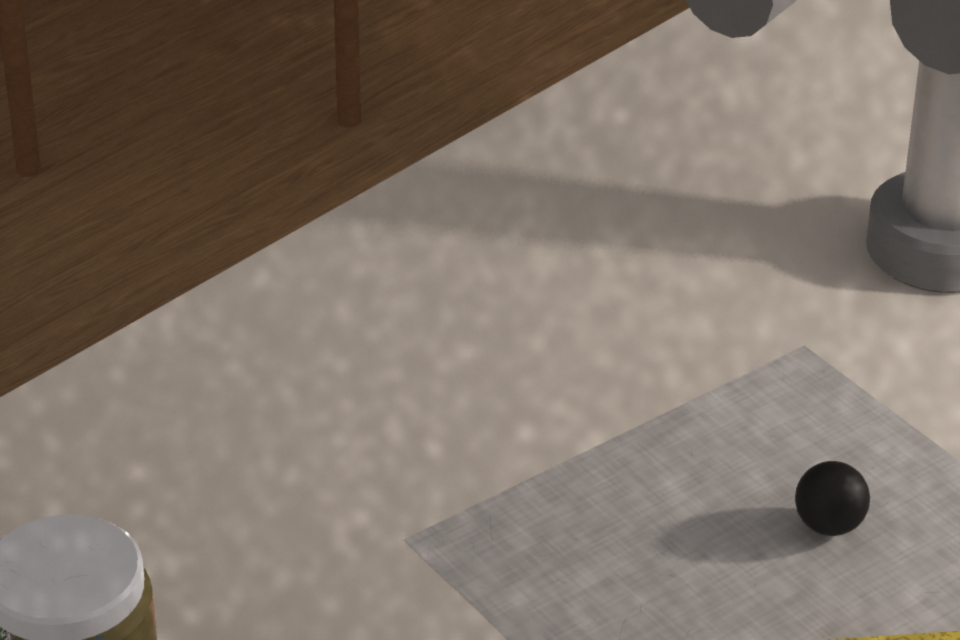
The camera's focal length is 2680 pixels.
Operator: From the camera, how far is the ball at <832, 498>, in meters? A rough figure will do. Leave out the unit.
Robot: 1.4
Operator: For this image, determine the depth of the point at <295, 613>. [meters] A rough figure will do. Leave out the unit.
Robot: 1.4
Operator: Find the depth of the point at <927, 259>. [meters] A rough figure will do. Leave out the unit.
Robot: 1.6
Operator: Camera distance of the point at <858, 484>, in meters? A rough figure will do. Leave out the unit.
Robot: 1.4
Operator: Checking: how far is the point at <295, 613> from the ball at <832, 498>, in meters? A rough figure will do. Leave out the unit.
Robot: 0.3
Operator: Guess how far the point at <382, 193> is from the lens. [meters] A rough figure will do. Leave out the unit.
Robot: 1.7
